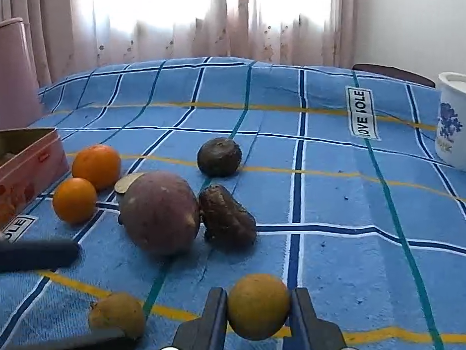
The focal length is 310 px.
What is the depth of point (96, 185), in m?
0.233
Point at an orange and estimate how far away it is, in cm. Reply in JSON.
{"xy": [74, 197], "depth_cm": 19.5}
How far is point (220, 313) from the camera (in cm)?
10.2
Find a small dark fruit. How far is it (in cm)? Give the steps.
Location: (220, 154)
Endpoints: (197, 157), (241, 157)
Span in pixels = 241 - 197 = 44 px
Physical span: about 3.9 cm
Depth = focal length * physical span / span in pixels = 310 * 3.9 / 44 = 27.5 cm
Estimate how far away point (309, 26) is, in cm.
175.3
